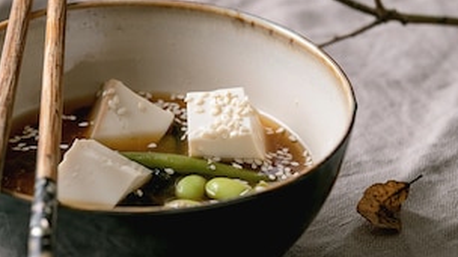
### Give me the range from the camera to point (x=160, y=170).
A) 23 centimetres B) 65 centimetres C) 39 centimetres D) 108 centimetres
B)

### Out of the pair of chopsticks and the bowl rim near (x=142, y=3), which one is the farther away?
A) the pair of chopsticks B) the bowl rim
B)

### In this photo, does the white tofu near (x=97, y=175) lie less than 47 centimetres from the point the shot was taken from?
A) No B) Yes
A)

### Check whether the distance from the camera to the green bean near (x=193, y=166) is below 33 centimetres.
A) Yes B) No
B)

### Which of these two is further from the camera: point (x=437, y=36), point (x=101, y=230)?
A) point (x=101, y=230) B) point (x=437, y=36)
B)

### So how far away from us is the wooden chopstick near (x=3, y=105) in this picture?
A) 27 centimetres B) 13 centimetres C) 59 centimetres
C)

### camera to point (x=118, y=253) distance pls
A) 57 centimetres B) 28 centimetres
A)

